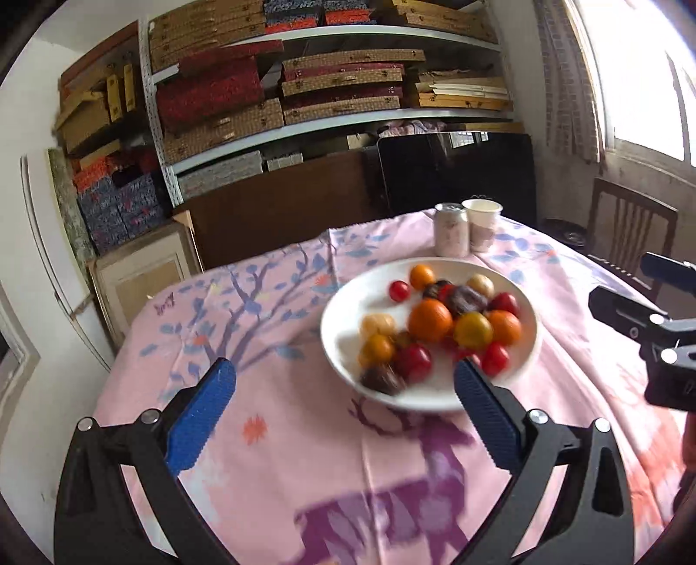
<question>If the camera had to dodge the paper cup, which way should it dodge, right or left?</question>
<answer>left</answer>
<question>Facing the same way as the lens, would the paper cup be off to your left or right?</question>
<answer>right</answer>
